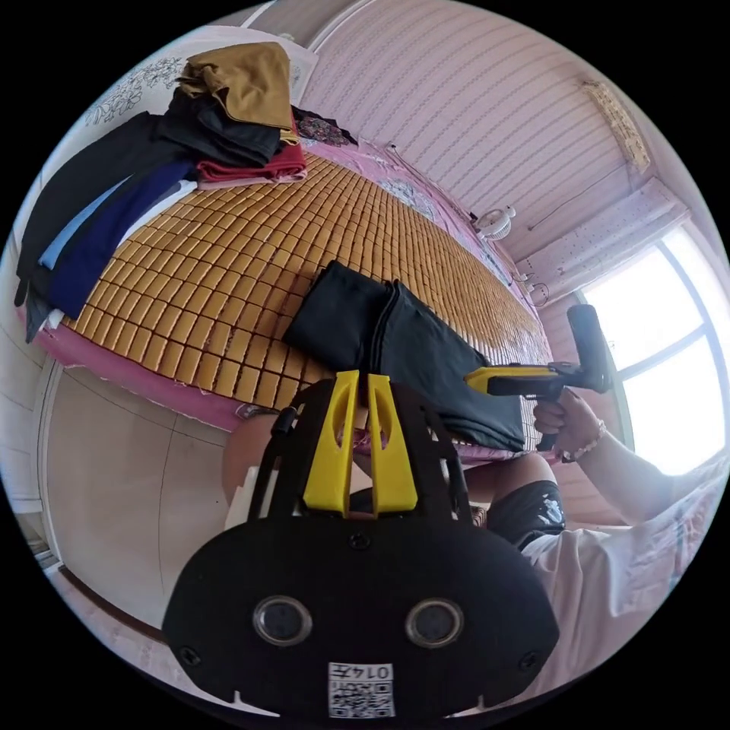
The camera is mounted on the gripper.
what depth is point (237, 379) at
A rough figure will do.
8in.
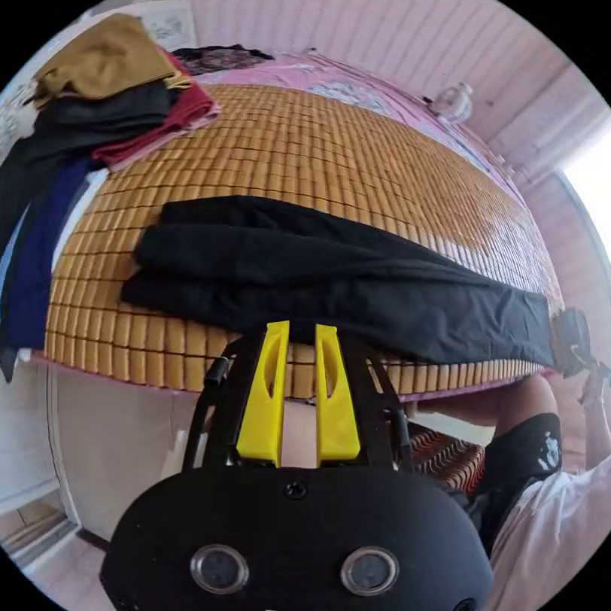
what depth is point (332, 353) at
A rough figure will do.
4in.
